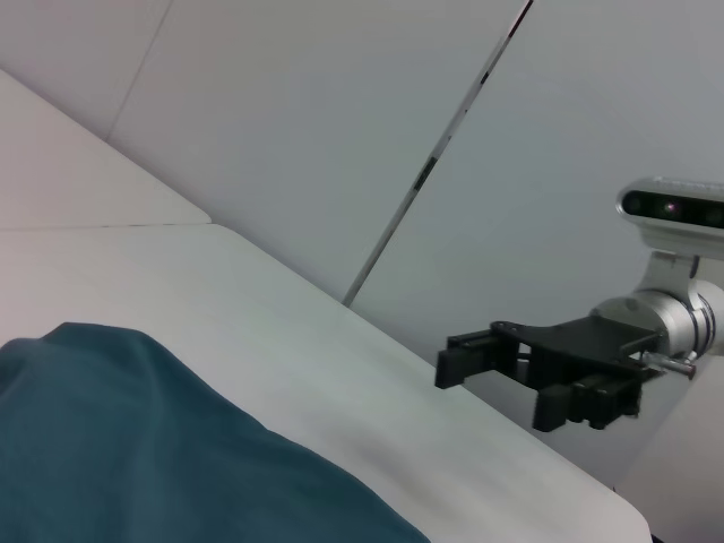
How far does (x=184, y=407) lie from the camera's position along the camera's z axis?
412 millimetres

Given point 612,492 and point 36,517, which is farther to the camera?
point 612,492

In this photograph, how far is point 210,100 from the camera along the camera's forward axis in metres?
0.86

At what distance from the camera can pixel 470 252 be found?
79.8 cm

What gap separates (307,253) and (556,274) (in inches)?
11.57

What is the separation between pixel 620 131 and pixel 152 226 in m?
0.50

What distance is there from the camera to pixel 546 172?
30.19 inches

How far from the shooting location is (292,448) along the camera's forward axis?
0.43m

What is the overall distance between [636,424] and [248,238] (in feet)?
1.64

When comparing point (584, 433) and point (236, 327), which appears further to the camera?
point (584, 433)

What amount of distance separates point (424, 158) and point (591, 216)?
195 millimetres

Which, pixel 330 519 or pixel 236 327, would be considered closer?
pixel 330 519

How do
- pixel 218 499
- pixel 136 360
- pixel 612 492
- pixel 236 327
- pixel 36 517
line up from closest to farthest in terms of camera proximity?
pixel 36 517 → pixel 218 499 → pixel 136 360 → pixel 236 327 → pixel 612 492

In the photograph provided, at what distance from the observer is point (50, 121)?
0.84 m

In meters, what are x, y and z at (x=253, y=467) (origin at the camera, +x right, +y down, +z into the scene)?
(-0.058, 0.110, 0.398)

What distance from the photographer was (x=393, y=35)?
785 millimetres

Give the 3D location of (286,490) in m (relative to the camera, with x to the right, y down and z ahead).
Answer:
(-0.039, 0.122, 0.396)

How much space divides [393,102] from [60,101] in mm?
450

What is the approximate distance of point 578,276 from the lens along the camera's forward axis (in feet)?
2.54

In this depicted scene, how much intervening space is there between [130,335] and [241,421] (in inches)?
3.55

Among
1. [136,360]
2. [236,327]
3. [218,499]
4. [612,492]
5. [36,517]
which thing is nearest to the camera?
[36,517]

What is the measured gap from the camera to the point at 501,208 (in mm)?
784

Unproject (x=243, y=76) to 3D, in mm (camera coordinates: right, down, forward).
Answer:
(-134, -243, 840)
